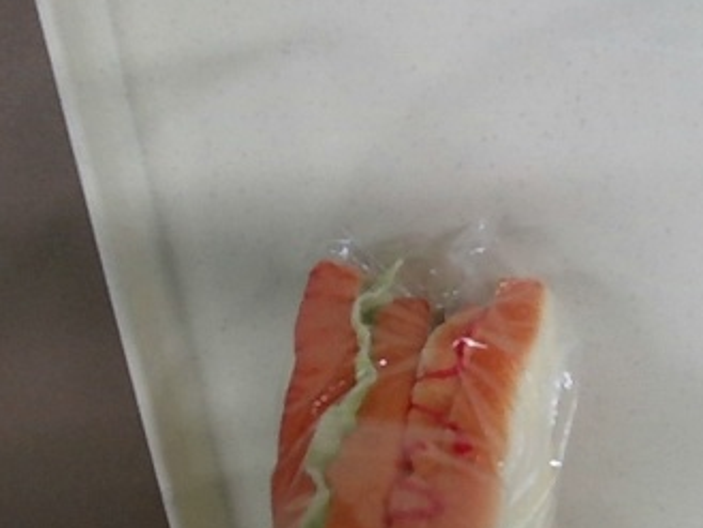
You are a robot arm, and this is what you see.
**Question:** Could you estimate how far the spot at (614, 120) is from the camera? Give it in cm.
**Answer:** Its depth is about 18.2 cm.

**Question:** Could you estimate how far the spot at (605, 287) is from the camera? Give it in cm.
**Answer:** Its depth is about 18.9 cm.

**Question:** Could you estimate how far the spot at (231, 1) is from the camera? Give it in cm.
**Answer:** Its depth is about 19.1 cm.

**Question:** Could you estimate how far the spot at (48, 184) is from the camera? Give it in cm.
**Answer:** Its depth is about 21.0 cm.

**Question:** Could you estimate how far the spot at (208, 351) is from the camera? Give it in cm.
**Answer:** Its depth is about 20.8 cm.

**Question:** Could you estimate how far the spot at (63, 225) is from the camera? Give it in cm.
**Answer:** Its depth is about 21.1 cm.

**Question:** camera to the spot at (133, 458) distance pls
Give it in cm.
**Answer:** I'd say 22.0 cm.

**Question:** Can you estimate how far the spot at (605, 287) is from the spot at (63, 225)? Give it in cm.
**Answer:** Approximately 13.1 cm.

